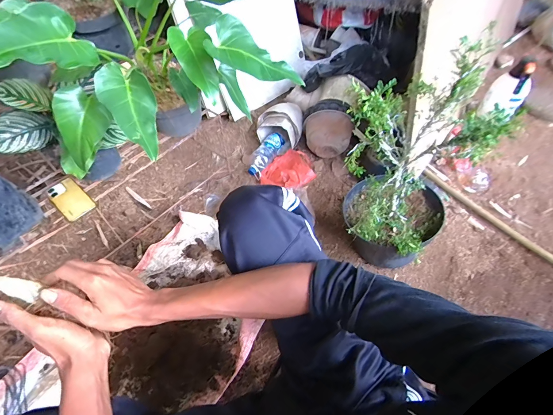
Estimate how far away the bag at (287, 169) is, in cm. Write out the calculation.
Opposite edges: (260, 175), (316, 175)
True size ≈ 23.2 cm
Size in pixels = 316 - 260 = 56 px
Focal length ≈ 290 px
Distance from the camera = focal length * true size / size in pixels = 290 * 23.2 / 56 = 120.1 cm
